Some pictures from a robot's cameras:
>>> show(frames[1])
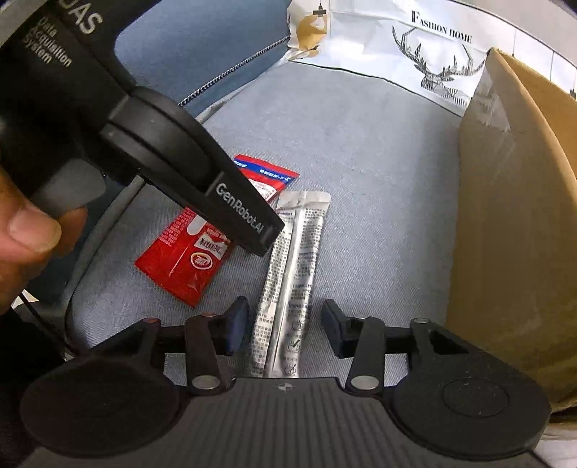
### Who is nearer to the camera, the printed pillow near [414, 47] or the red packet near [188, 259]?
The red packet

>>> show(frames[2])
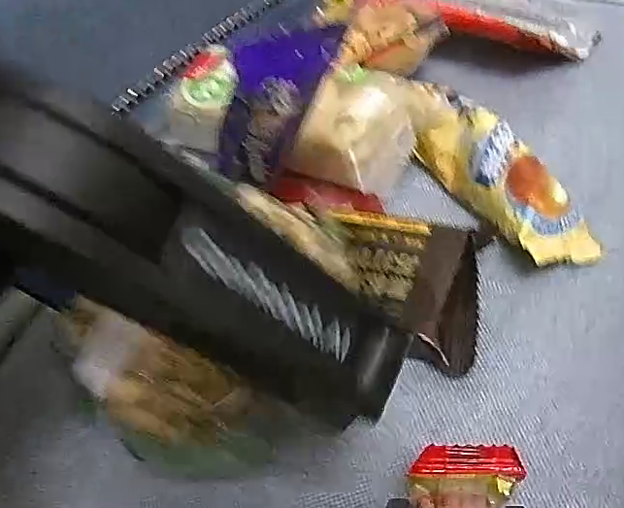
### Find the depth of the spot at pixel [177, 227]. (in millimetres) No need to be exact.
101 mm

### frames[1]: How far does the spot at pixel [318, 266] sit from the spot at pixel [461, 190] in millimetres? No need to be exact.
164 mm

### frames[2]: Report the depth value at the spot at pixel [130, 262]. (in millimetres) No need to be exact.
96 mm

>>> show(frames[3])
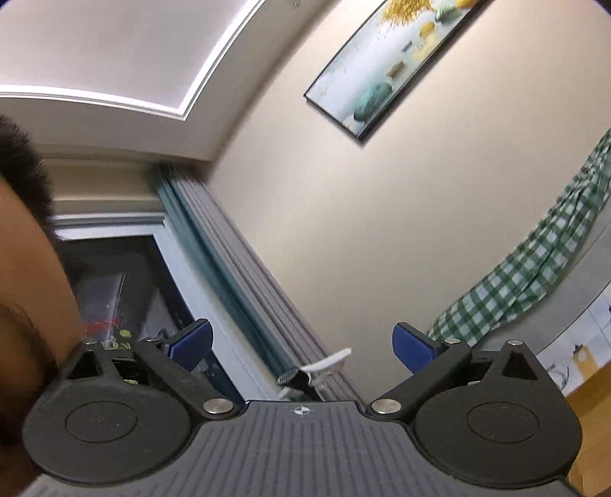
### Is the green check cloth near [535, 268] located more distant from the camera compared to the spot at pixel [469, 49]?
Nope

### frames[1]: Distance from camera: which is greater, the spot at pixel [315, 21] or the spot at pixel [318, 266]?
The spot at pixel [315, 21]

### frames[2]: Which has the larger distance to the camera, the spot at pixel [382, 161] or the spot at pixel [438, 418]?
The spot at pixel [382, 161]

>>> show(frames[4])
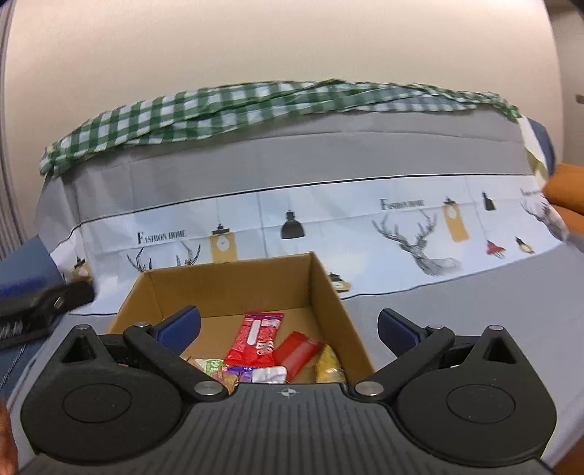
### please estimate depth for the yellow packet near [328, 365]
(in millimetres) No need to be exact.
296 mm

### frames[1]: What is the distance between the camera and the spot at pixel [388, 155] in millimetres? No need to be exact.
244 mm

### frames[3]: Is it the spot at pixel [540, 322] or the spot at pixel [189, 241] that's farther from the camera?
The spot at pixel [189, 241]

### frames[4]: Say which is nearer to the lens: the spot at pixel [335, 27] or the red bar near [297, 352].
The red bar near [297, 352]

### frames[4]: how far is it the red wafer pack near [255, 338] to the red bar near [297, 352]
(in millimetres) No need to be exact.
64 mm

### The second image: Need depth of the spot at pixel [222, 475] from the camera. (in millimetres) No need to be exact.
207 mm

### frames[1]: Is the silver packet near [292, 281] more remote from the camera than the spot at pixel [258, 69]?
Nope

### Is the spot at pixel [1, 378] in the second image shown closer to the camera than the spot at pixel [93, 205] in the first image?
Nope

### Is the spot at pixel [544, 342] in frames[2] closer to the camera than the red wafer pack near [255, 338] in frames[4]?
Yep

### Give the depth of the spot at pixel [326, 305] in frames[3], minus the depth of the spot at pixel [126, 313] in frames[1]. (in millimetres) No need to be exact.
1167 mm

